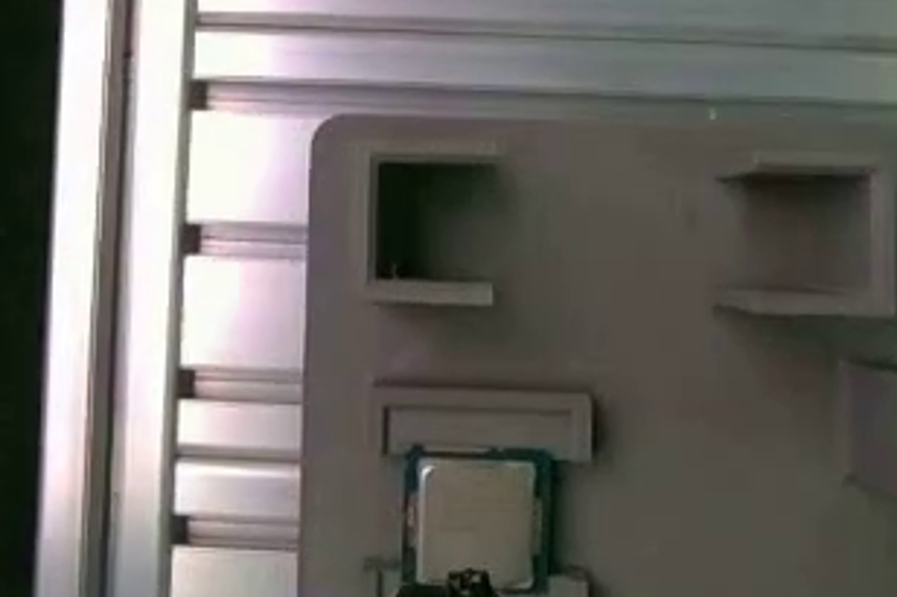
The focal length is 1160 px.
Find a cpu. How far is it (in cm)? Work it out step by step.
Location: (473, 511)
Edge pixels: (406, 516), (549, 522)
Size in the image = sqrt((549 - 406)^2 + (522 - 516)^2) = 143 px
Physical size: about 3.6 cm
Distance from the camera = focal length * physical size / size in the image = 1160 * 3.6 / 143 = 29.2 cm
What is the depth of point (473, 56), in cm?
31.7
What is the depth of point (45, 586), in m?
0.314
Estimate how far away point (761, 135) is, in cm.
30.9
